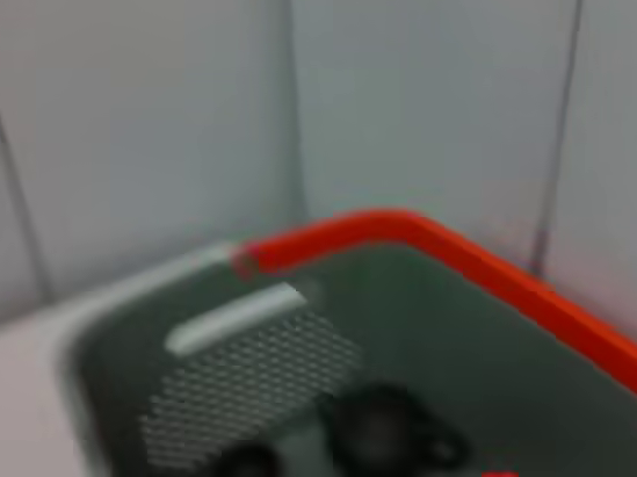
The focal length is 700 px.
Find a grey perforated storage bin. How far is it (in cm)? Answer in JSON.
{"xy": [373, 296], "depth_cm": 53.8}
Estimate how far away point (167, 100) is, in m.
0.72
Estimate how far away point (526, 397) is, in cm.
47.4
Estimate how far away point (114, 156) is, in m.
0.72
